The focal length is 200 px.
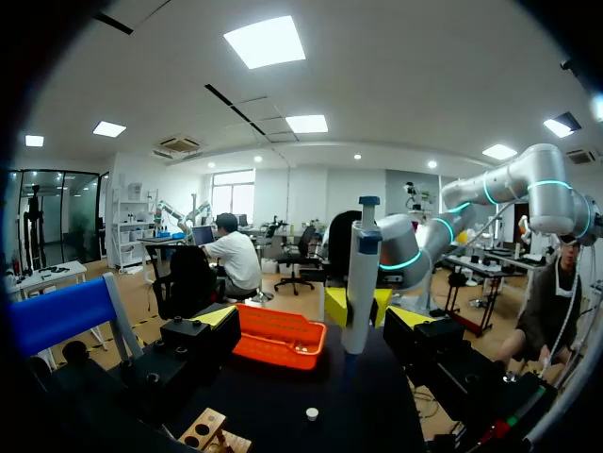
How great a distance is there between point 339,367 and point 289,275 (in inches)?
131.17

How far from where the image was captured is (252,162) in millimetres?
4786

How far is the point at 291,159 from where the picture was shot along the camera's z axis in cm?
465.7

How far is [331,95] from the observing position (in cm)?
203.5

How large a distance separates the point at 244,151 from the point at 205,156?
100.3 cm

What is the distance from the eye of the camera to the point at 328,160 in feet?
15.418

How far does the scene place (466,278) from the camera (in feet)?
9.928

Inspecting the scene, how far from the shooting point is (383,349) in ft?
1.605

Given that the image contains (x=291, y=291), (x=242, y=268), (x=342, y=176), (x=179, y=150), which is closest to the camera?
(x=242, y=268)

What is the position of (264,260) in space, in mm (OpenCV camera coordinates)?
(-946, 503, 3958)

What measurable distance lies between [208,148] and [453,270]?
20.859ft

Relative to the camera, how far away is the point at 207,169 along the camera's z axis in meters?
5.099

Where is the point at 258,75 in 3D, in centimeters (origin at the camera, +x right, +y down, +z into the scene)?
(-55.7, -171.0, 156.2)

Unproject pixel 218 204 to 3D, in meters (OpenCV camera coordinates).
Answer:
(-2.890, -0.987, 5.706)

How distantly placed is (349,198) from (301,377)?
5.091 m

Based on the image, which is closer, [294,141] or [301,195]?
[294,141]

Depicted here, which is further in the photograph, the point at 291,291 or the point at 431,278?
the point at 291,291

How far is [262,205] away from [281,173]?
3.415ft

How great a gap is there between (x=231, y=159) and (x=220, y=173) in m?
1.516

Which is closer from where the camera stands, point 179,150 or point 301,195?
point 179,150

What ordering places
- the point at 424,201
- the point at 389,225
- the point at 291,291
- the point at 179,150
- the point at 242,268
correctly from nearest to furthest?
the point at 389,225
the point at 242,268
the point at 424,201
the point at 291,291
the point at 179,150

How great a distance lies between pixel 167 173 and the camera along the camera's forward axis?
416.0 centimetres

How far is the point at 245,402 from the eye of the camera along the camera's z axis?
28.3 cm
